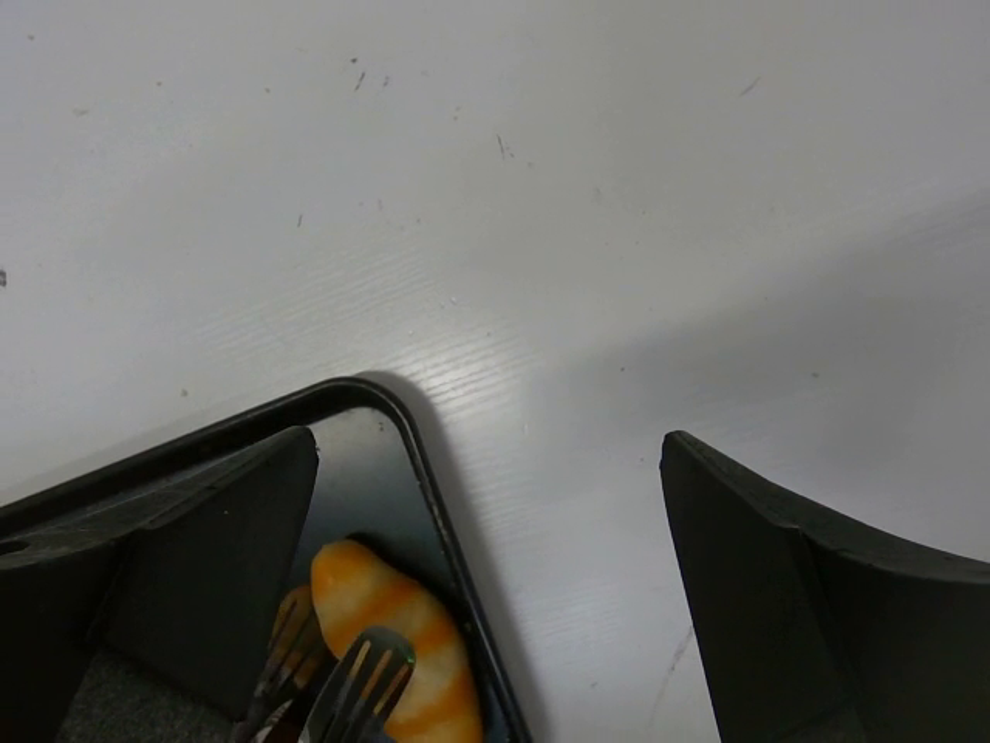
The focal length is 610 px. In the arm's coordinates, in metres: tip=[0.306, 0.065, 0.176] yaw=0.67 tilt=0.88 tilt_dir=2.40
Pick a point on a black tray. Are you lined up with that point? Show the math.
Black tray: at (376, 491)
Where the gripper would land if lowered straight down: (560, 401)
Error right in the image ≈ -0.098 m
Error up in the image ≈ -0.049 m
Image right, in the arm's axes = (cos(yaw), sin(yaw)) = (cos(0.67), sin(0.67)) = (0.784, 0.621)
Image up, in the arm's axes = (-sin(yaw), cos(yaw)) = (-0.621, 0.784)
Move = error right × image right + error up × image up = -0.098 × (0.784, 0.621) + (-0.049) × (-0.621, 0.784) = (-0.046, -0.099) m
Target = tip + move = (0.306, 0.065) + (-0.046, -0.099) = (0.260, -0.034) m
Length of the move = √((-0.046)² + (-0.099)²) = 0.109 m
Lined up (within 0.02 m)? 0.109 ≥ 0.02, so no
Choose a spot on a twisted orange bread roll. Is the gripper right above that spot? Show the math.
Twisted orange bread roll: at (359, 592)
Where the gripper would land if lowered straight down: (560, 401)
Error right in the image ≈ -0.096 m
Error up in the image ≈ -0.094 m
Image right, in the arm's axes = (cos(yaw), sin(yaw)) = (cos(0.67), sin(0.67)) = (0.784, 0.621)
Image up, in the arm's axes = (-sin(yaw), cos(yaw)) = (-0.621, 0.784)
Move = error right × image right + error up × image up = -0.096 × (0.784, 0.621) + (-0.094) × (-0.621, 0.784) = (-0.017, -0.133) m
Target = tip + move = (0.306, 0.065) + (-0.017, -0.133) = (0.289, -0.068) m
Length of the move = √((-0.017)² + (-0.133)²) = 0.134 m
Lined up (within 0.02 m)? 0.134 ≥ 0.02, so no
